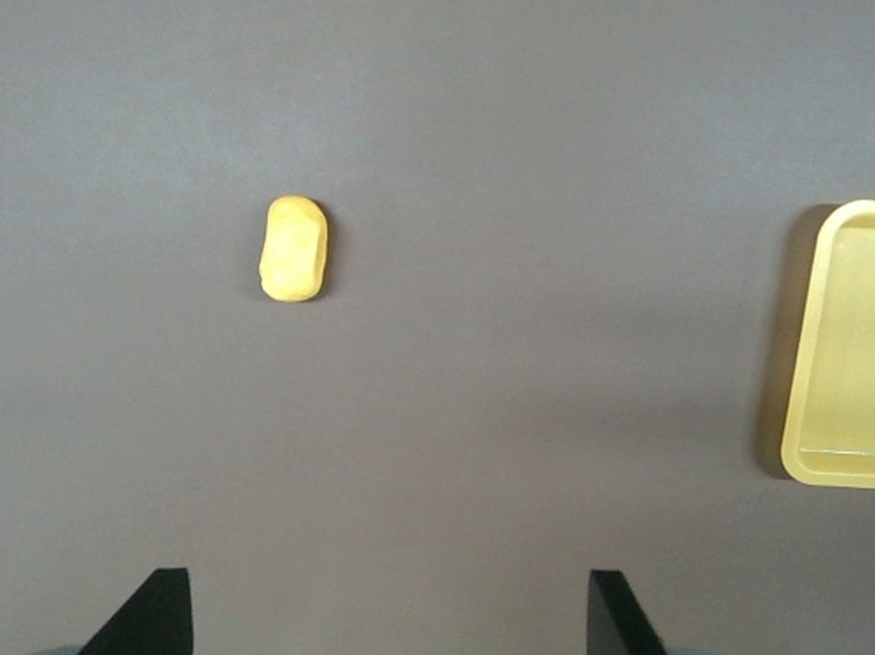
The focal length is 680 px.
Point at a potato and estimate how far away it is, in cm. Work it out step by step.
Pixel: (293, 249)
Opposite edges: (289, 301), (301, 197)
Size in the image = √((301 - 289)² + (301 - 197)²) = 105 px
Real size ≈ 9.0 cm
Depth = focal length · real size / size in the image = 680 · 9.0 / 105 = 58.3 cm
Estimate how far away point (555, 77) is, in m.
0.588
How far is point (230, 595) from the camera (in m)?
0.696
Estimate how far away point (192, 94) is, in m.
0.601
